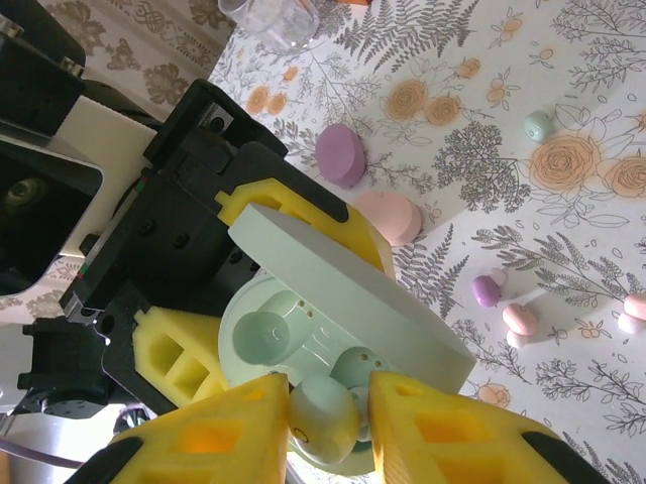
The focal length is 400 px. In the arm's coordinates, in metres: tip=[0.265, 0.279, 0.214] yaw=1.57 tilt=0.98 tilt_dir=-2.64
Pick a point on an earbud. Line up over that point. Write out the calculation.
Earbud: at (323, 418)
Spot straight below the gripper: (330, 391)
Offset right in the image: about 0.004 m
Offset up in the image: about -0.006 m
Image right, in the arm's axes = (cos(yaw), sin(yaw)) = (cos(1.57), sin(1.57)) = (0.001, 1.000)
Image up, in the arm's axes = (-sin(yaw), cos(yaw)) = (-1.000, 0.001)
Move = offset right * image right + offset up * image up = 0.004 * (0.001, 1.000) + (-0.006) * (-1.000, 0.001) = (0.006, 0.004) m
Target = tip + move = (0.265, 0.279) + (0.006, 0.004) = (0.271, 0.283) m
Length of the move = sqrt(0.006^2 + 0.004^2) = 0.007 m
Lined up before moving (within 0.02 m)? 0.007 < 0.02, so yes
